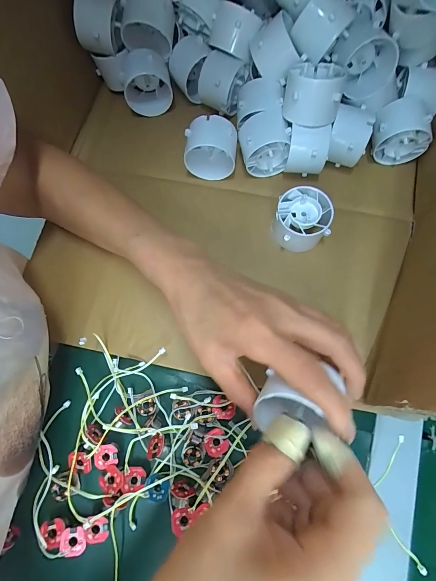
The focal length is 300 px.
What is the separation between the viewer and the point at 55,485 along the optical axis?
245mm

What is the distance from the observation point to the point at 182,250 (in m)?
0.21

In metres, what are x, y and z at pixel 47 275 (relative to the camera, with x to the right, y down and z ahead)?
(-0.167, -0.014, 0.299)

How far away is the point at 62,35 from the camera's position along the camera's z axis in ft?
0.97

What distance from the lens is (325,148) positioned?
27.0cm

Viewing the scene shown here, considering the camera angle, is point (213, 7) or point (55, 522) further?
point (213, 7)

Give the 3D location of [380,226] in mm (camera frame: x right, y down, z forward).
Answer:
(161, -63, 292)

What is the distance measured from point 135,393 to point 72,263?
138 mm

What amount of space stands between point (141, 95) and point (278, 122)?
16.5 cm

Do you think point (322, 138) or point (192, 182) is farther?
point (192, 182)

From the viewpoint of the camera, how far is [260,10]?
298 mm

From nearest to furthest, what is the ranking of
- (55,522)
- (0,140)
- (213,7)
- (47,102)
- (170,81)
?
(0,140)
(55,522)
(213,7)
(170,81)
(47,102)

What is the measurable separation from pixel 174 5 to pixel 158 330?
0.997 ft

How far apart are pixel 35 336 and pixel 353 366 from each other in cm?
21.5

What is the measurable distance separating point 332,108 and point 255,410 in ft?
0.83

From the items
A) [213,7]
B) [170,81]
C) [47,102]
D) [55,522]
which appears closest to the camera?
[55,522]

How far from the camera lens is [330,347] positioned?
16.9 centimetres

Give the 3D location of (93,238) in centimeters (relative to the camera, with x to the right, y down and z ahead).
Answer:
(-10.7, -4.5, 25.9)

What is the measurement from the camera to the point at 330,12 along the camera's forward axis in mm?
236

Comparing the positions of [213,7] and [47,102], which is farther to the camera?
[47,102]

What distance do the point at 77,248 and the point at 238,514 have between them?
0.26 metres

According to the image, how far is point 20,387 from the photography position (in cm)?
20.2

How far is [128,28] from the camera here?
0.28 meters
